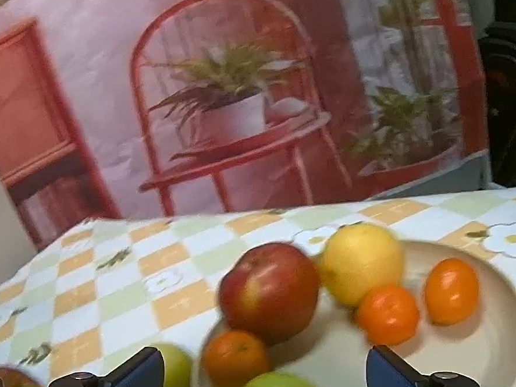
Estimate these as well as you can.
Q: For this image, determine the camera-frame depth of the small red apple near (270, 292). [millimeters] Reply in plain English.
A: It's 251mm away.
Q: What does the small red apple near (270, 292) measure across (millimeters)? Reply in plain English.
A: Something like 58mm.
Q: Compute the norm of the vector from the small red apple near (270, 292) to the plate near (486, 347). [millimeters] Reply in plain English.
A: My estimate is 129mm.
